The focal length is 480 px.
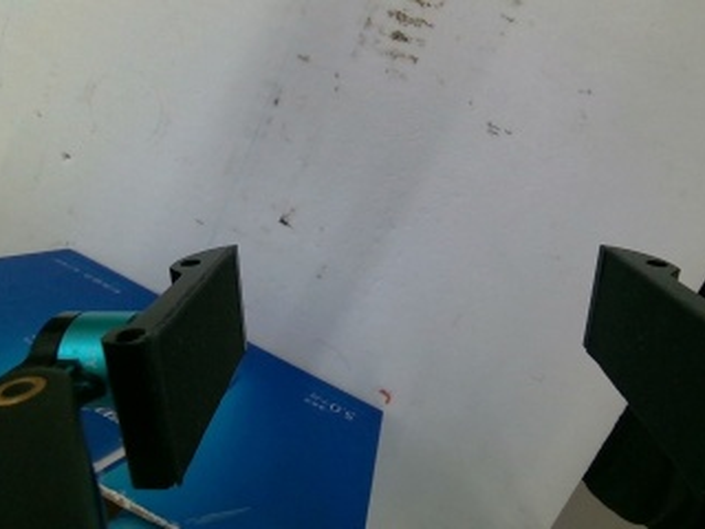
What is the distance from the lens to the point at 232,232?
32.3 cm

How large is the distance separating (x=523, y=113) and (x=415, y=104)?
67 mm

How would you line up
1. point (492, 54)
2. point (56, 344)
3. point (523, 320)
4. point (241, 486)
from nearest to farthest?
point (56, 344)
point (241, 486)
point (492, 54)
point (523, 320)

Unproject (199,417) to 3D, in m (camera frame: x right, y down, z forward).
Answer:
(-0.026, 0.026, 0.082)

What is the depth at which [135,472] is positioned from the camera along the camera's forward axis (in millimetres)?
73

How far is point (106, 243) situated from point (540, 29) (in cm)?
31.4

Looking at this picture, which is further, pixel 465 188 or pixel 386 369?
pixel 386 369

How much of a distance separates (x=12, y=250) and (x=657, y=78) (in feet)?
1.439

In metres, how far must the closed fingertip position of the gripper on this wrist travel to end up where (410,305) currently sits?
0.206

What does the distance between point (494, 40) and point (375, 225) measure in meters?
0.134

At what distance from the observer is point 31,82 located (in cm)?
32.5

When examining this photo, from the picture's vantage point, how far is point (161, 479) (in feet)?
0.241

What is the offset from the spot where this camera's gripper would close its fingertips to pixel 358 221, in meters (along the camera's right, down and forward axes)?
(-0.011, -0.035, 0.200)

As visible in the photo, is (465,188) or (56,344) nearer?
(56,344)

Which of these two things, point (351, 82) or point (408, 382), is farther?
point (408, 382)

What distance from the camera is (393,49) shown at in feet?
0.965

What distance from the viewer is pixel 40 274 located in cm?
28.5

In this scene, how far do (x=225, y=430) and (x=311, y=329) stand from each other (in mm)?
104

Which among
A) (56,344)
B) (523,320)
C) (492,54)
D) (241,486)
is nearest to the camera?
(56,344)

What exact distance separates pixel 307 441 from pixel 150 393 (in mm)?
202

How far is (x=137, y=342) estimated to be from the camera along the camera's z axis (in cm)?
6.8

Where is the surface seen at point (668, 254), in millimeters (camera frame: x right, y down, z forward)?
(200, -6, 292)

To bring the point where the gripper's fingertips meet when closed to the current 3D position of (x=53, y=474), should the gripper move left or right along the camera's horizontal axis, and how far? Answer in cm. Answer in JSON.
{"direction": "left", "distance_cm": 4.5}

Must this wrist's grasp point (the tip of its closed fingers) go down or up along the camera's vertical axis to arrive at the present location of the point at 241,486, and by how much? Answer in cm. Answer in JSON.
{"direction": "down", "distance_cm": 8.7}

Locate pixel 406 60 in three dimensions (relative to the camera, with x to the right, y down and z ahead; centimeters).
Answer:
(3.4, -12.6, 29.4)

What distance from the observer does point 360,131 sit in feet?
0.997

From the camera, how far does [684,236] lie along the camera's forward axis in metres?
0.289
